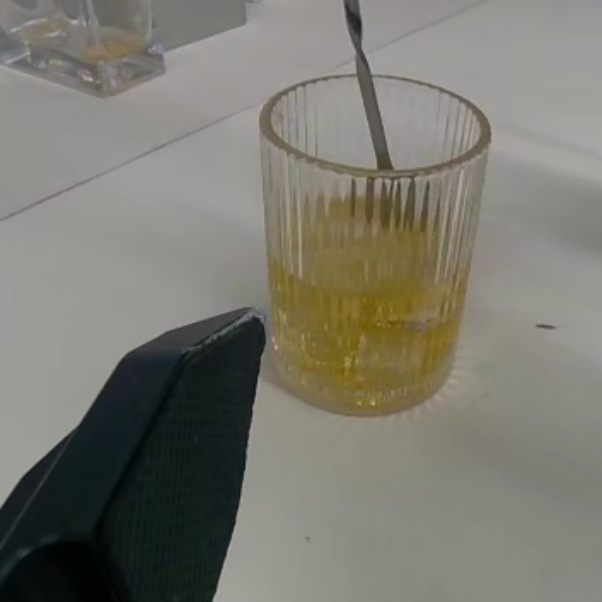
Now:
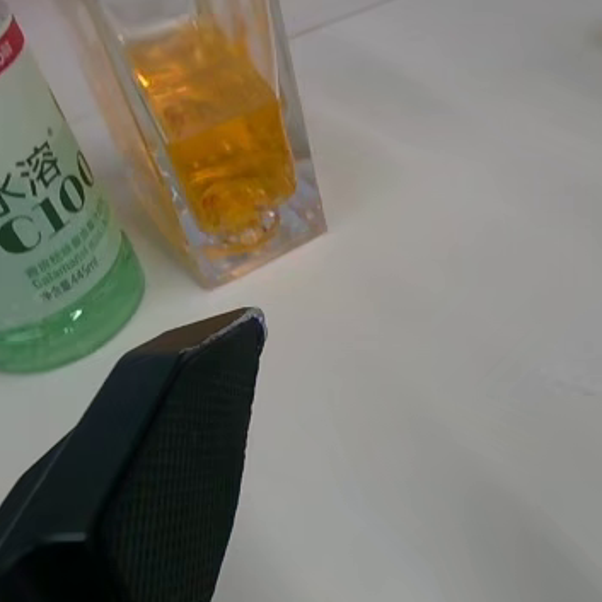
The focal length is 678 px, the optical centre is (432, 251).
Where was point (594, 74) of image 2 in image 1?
hidden
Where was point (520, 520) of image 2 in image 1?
out of view
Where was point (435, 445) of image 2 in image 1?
out of view
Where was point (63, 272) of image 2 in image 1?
out of view
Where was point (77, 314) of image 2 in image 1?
out of view
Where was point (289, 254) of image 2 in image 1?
out of view
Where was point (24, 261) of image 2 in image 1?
out of view
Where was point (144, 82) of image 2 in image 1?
out of view
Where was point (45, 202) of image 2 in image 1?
out of view
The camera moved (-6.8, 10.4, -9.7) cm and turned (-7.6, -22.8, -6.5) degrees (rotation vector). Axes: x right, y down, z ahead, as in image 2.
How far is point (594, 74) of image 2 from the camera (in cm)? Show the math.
Match in image 1: hidden, so can't triangulate
Depth by eye ≈ 34.7 cm
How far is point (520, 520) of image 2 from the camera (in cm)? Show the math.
Match in image 1: out of view, so can't triangulate
Depth by eye ≈ 17.9 cm
